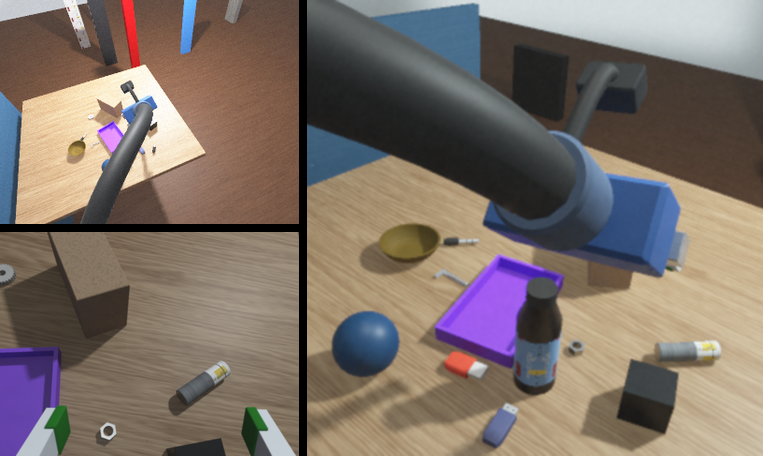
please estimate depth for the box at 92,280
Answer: ~25.7 cm
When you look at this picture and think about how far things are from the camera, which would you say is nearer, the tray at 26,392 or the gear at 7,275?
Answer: The tray
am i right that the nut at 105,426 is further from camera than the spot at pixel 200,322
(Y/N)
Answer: N
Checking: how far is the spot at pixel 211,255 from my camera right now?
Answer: ~41.0 cm
